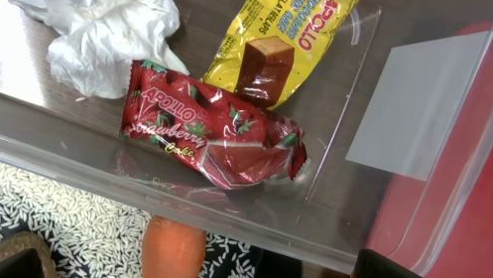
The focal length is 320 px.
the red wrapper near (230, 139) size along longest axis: 106 mm.
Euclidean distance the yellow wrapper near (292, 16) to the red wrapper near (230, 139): 80 mm.
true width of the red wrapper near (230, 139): 50 mm.
